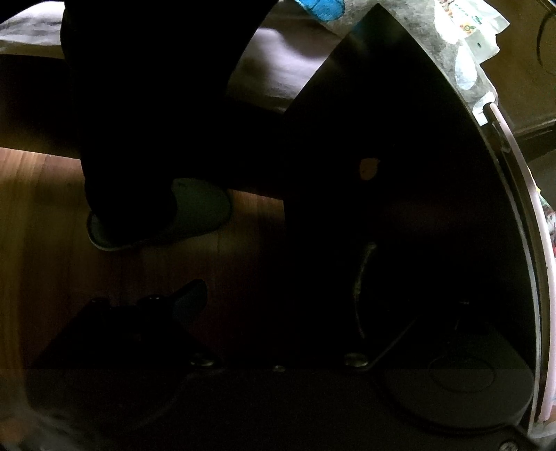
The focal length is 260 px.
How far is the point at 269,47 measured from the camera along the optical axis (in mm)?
230

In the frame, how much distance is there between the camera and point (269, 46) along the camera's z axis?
0.752 feet

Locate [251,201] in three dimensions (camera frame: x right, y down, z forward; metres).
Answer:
(-0.058, -0.049, 0.516)

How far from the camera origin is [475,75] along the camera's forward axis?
291 mm

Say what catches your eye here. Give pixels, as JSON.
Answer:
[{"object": "wooden floor", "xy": [42, 208]}]

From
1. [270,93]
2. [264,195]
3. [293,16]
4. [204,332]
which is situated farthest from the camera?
[264,195]

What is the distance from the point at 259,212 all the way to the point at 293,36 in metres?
0.348

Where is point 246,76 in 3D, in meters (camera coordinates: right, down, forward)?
(-0.038, -0.167, 0.253)

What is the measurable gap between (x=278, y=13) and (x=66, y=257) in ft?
1.442

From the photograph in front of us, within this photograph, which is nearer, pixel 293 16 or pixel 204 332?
pixel 293 16

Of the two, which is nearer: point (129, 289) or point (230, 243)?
point (129, 289)

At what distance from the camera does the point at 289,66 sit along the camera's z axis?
0.253 m

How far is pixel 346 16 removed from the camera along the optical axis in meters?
0.209

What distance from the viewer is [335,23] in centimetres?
21.0

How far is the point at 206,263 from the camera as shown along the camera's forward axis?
42.5cm

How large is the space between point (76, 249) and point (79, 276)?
0.141ft

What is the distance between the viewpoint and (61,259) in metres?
0.293

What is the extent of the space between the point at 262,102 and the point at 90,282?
1.177ft
